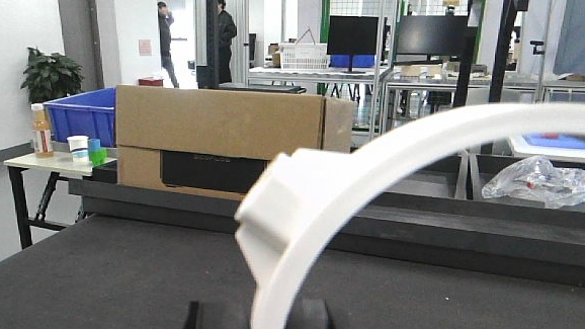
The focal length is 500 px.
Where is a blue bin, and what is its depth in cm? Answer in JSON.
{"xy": [87, 112], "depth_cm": 175.6}
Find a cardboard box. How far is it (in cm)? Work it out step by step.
Location: (186, 140)
Edge pixels: (116, 139), (349, 150)
Apparent size = √((349 − 116)² + (150 − 139)²) = 233 px
Physical size ≈ 49.8 cm
Distance = focal length × physical size / apparent size = 500 × 49.8 / 233 = 106.9 cm
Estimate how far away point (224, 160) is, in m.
1.024
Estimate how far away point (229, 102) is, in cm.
99.1
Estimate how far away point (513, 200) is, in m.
1.460
